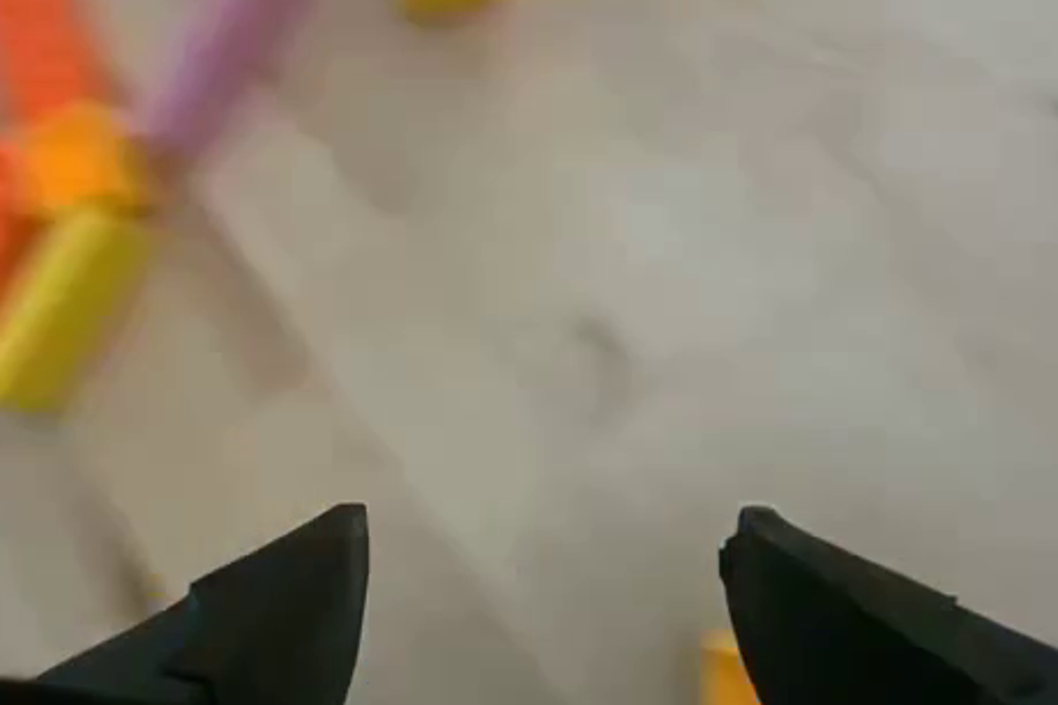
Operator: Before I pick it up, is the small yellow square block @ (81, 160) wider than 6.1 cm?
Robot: No
